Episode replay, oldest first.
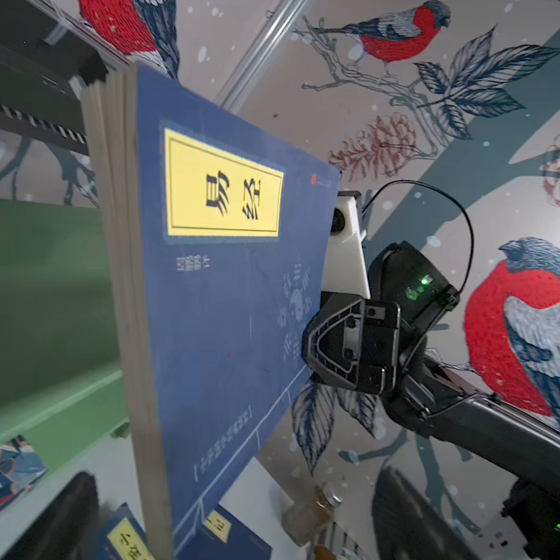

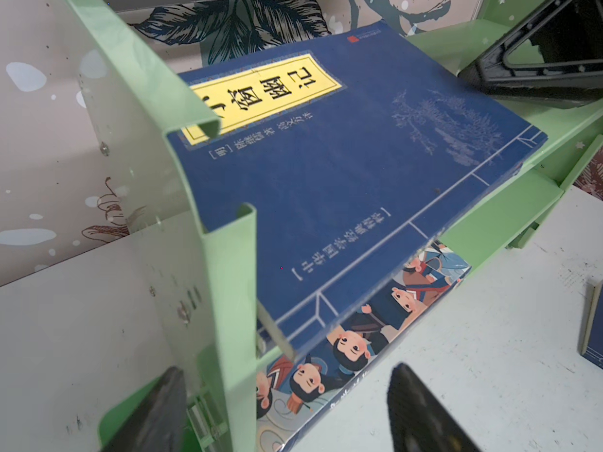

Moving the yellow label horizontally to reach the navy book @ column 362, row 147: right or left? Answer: Right
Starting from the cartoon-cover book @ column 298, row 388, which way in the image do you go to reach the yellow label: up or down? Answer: Up
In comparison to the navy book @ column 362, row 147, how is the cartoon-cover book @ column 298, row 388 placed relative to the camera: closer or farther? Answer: Farther
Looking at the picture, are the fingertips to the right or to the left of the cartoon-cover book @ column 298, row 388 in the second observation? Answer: Left
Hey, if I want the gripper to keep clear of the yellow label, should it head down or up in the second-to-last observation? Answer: Down
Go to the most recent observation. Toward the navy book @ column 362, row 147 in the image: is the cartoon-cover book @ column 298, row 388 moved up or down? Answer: Up
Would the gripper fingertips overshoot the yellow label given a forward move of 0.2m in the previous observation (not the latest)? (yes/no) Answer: Yes
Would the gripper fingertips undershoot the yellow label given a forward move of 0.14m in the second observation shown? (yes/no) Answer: No
